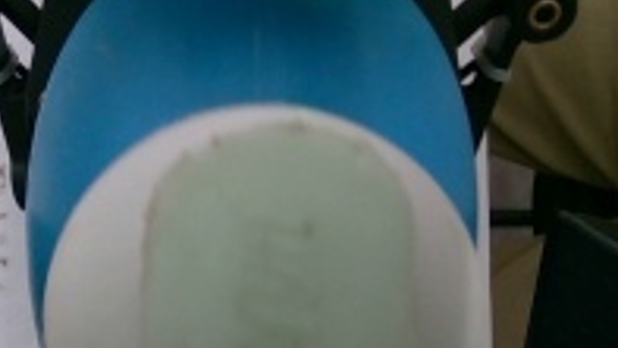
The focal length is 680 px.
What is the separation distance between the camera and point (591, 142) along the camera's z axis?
498 millimetres

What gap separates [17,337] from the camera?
298 millimetres

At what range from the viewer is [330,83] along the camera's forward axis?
5.4 cm

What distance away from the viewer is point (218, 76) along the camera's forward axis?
5.3 centimetres

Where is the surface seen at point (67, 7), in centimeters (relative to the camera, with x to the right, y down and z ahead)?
(-3.7, -2.6, 10.3)

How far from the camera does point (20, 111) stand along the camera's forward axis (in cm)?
11.5

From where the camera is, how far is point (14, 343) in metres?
0.30

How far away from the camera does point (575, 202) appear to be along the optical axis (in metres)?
0.55

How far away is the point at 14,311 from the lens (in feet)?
0.98

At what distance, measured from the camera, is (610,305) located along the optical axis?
0.12 meters

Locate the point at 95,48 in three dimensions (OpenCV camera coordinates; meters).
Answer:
(-0.018, -0.011, 0.057)

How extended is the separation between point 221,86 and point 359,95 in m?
0.01

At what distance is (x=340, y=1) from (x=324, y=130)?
0.53 inches

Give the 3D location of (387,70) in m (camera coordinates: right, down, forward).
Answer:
(0.006, -0.008, 0.057)
